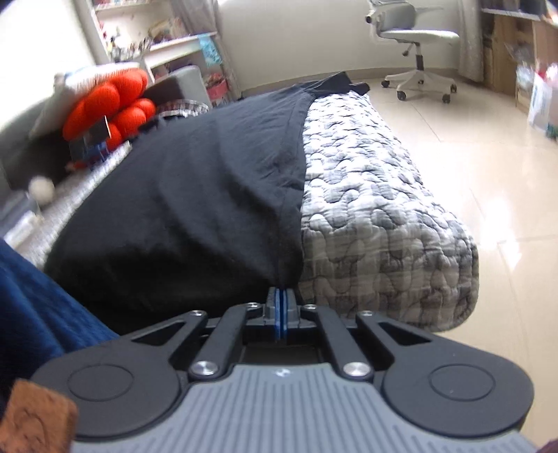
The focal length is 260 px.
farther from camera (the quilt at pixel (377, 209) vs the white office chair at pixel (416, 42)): white office chair
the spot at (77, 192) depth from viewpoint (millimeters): 553
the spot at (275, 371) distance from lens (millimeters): 57
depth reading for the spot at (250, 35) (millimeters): 1782
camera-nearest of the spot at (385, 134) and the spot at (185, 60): spot at (385, 134)
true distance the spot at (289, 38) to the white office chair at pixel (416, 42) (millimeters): 1131
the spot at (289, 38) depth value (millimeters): 1767
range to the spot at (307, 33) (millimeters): 1710
